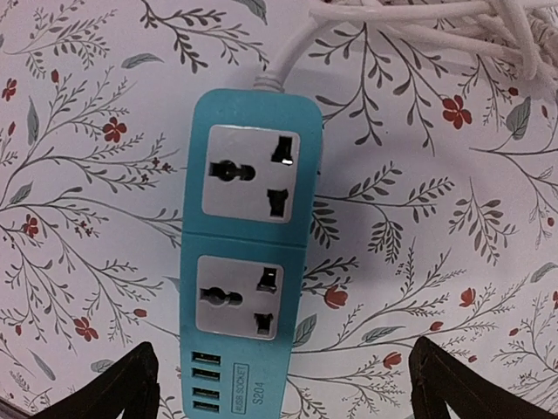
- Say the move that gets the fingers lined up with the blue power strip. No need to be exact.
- You point straight at the blue power strip after moving 1 in left and 1 in up.
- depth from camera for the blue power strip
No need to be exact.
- The distance between the lens and the blue power strip is 4 in.
